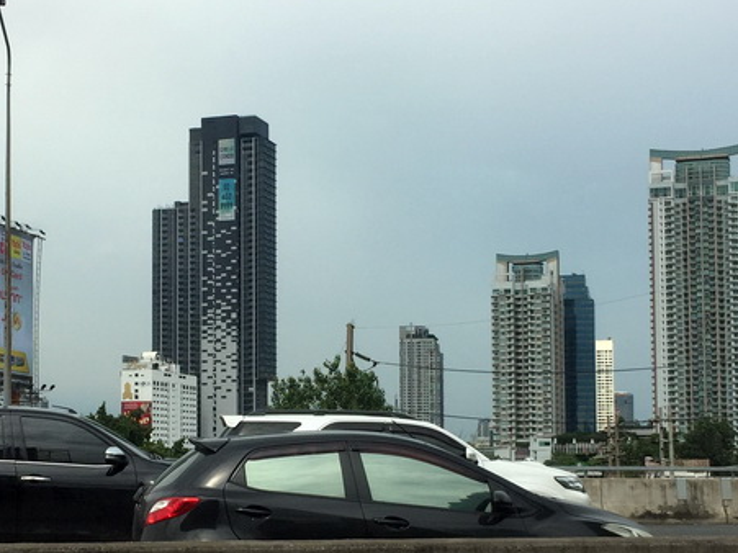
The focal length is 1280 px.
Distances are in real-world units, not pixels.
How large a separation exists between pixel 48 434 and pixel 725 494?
17.8 meters

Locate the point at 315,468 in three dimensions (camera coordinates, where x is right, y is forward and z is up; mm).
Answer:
(-376, 8809, -1339)

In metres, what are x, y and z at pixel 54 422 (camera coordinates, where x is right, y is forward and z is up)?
(-3.01, 12.05, -1.40)

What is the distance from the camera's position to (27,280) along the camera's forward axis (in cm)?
7087

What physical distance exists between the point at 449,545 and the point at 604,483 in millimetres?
19164

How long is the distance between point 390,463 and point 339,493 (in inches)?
17.4

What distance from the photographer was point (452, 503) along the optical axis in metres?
8.77

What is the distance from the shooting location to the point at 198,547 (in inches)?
288

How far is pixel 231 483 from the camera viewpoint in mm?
8597

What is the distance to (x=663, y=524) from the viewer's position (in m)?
24.9

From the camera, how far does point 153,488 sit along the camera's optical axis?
880cm

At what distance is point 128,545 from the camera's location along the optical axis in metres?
7.26

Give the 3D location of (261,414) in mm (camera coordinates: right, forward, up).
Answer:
(-1518, 17794, -1944)

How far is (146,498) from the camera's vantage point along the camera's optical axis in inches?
344

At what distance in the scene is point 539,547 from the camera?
756cm
